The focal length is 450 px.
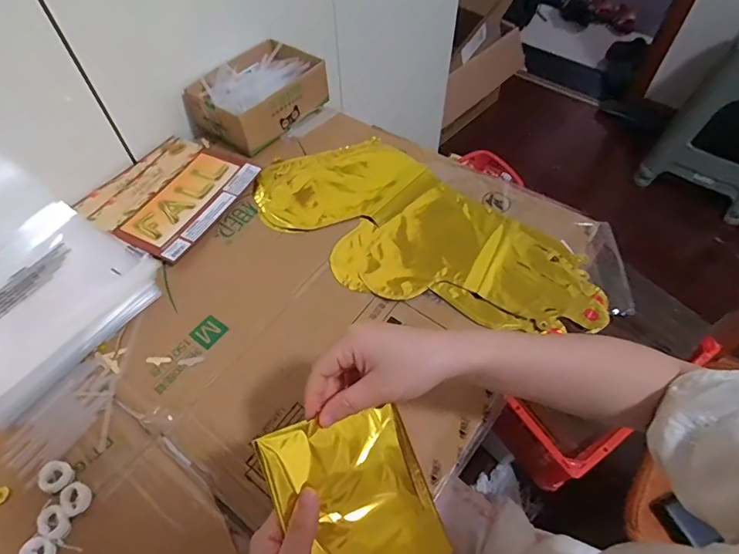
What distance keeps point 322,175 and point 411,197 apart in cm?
13.3

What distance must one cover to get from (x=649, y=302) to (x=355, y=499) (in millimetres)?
727

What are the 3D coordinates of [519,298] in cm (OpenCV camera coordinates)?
(17.4, 2.4, 52.6)

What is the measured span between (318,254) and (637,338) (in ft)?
1.905

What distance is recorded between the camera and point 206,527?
1.298 feet

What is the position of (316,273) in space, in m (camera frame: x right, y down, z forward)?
(-0.066, -0.004, 0.546)

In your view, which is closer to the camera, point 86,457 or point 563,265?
point 86,457

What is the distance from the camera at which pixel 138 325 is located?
0.508 m

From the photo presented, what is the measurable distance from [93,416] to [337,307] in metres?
0.276

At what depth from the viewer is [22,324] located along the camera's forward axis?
492 mm

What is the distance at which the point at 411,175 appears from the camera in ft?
2.057

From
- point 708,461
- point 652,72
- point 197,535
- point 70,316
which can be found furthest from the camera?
point 652,72

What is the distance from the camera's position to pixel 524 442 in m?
0.772

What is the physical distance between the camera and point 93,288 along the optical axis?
20.40 inches

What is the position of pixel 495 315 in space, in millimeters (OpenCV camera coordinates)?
(143, 44, 515)

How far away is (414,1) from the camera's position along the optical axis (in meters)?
1.231

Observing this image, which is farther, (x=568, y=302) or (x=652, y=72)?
(x=652, y=72)

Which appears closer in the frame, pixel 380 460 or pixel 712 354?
pixel 380 460

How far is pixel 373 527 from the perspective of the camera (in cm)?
33.4

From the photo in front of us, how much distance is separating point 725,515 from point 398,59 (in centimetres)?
137.4

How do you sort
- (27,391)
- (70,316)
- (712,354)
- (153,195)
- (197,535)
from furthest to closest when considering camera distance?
1. (712,354)
2. (153,195)
3. (70,316)
4. (27,391)
5. (197,535)

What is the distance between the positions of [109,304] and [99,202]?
184mm

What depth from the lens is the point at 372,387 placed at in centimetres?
31.6
